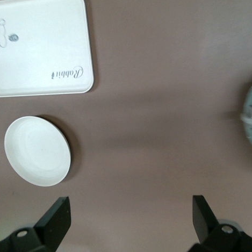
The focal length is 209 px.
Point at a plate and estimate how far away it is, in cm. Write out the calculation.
Pixel: (38, 150)
Edge pixels: (11, 124), (64, 177)
Apparent span = √((64 − 11)² + (177 − 124)²) = 75 px
Actual span ≈ 20.5 cm
Depth = focal length × actual span / apparent span = 209 × 20.5 / 75 = 57.1 cm
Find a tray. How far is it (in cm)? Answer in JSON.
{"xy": [31, 45], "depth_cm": 49.1}
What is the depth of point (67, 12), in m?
0.454
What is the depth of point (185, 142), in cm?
46.8
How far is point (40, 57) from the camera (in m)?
0.494
